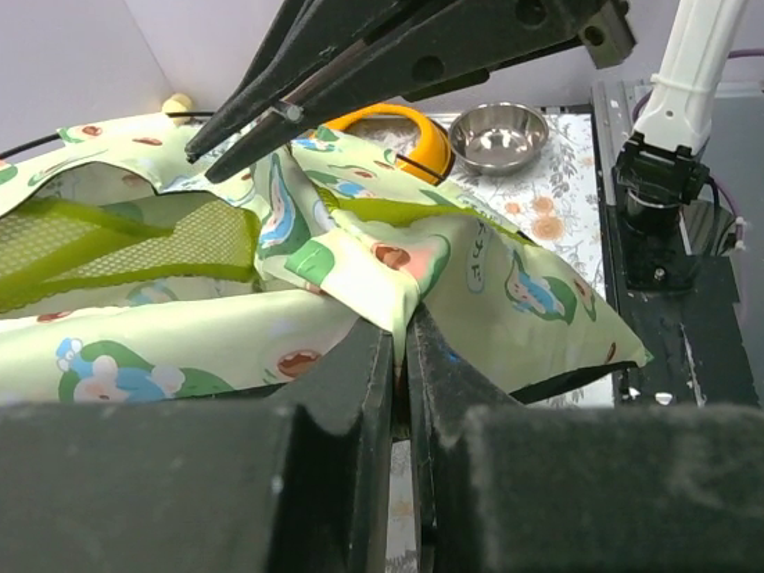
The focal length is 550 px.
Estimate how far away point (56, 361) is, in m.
0.164
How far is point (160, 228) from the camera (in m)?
0.239
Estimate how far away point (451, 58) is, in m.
0.148
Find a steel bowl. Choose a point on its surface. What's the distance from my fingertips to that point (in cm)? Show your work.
Where the fingertips would meet: pixel (401, 310), depth: about 14.9 cm
Steel bowl: pixel (498, 139), depth: about 80.4 cm
Forward = object depth - fingertip depth = 80.4 - 14.9 = 65.5 cm
Right of the fingertips: about 13.8 cm
Down from the fingertips: about -17.4 cm
Total distance = sqrt(forward^2 + right^2 + down^2) = sqrt(65.5^2 + 13.8^2 + (-17.4)^2) = 69.2 cm
